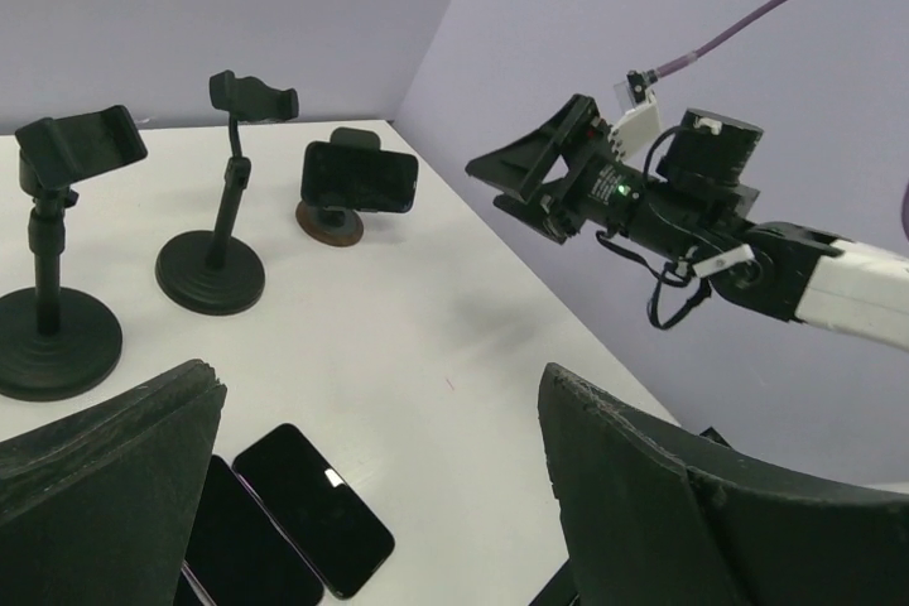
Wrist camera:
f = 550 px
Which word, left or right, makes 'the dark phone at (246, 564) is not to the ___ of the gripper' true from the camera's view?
right
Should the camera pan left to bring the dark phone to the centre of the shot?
yes
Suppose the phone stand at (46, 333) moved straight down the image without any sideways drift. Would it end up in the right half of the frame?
no
